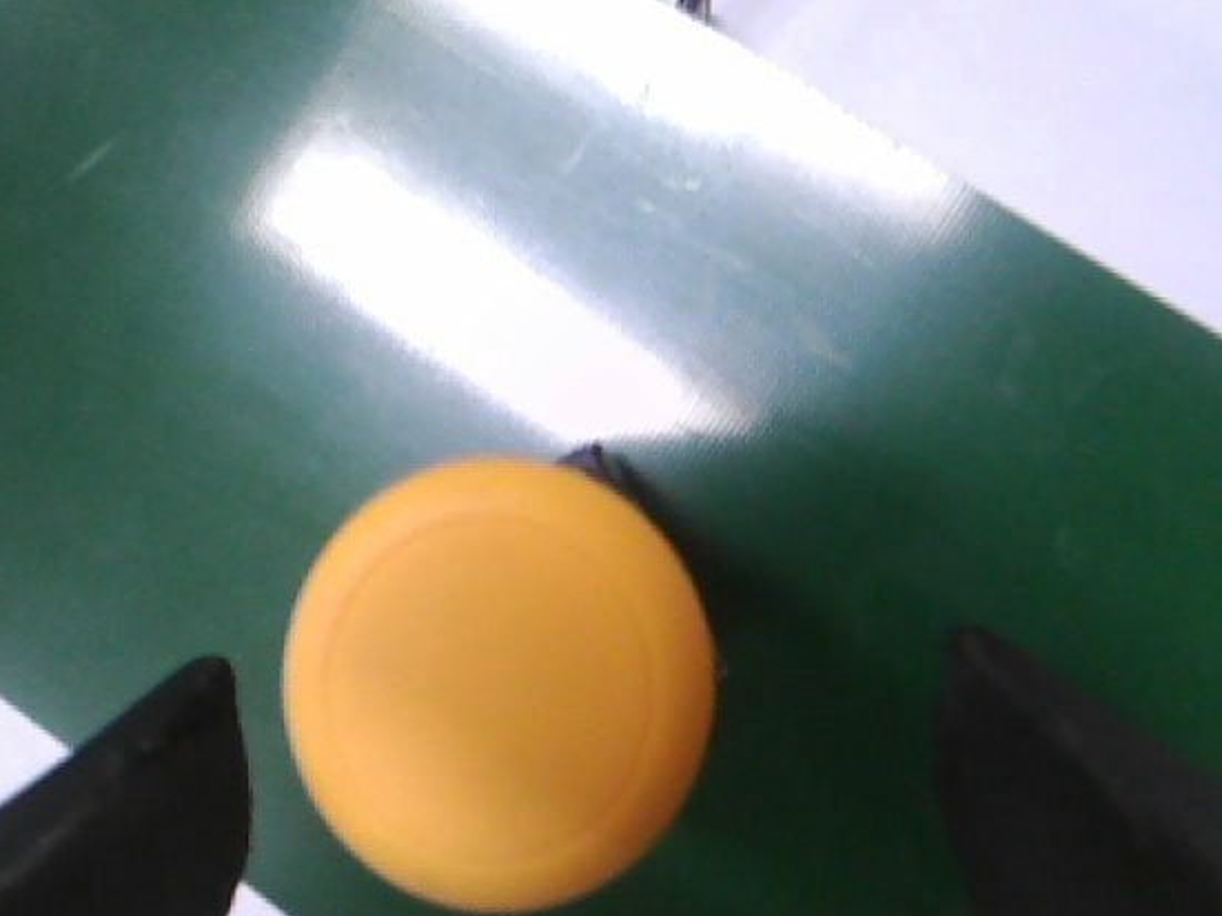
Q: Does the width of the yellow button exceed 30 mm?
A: Yes.
